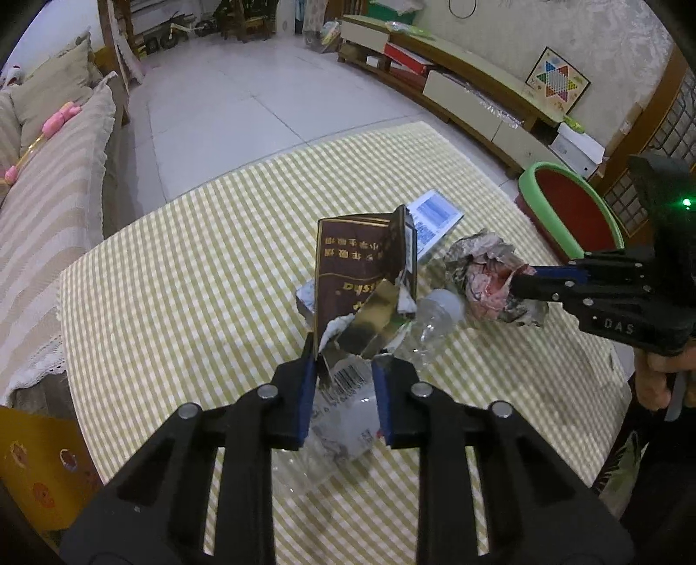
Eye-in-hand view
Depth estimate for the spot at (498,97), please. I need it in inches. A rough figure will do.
34 in

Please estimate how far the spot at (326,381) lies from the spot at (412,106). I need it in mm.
1546 mm

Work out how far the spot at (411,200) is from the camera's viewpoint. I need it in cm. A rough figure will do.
26 cm

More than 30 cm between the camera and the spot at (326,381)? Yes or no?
no

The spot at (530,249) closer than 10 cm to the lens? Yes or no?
no

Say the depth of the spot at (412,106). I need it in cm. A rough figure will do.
125 cm

